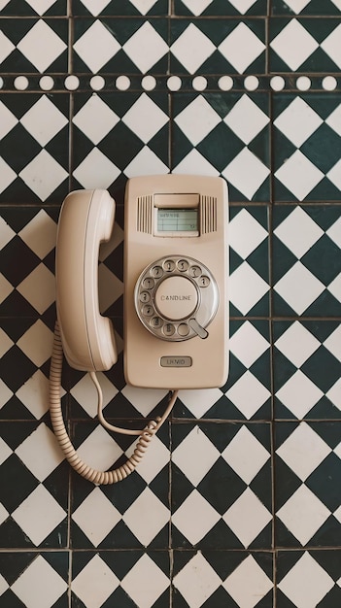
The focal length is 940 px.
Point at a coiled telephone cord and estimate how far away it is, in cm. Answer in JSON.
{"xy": [65, 436], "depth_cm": 115.2}
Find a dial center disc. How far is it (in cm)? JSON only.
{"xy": [176, 298], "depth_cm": 108.3}
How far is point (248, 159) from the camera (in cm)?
118.0
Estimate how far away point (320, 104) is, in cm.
118.2
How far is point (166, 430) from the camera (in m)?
1.17
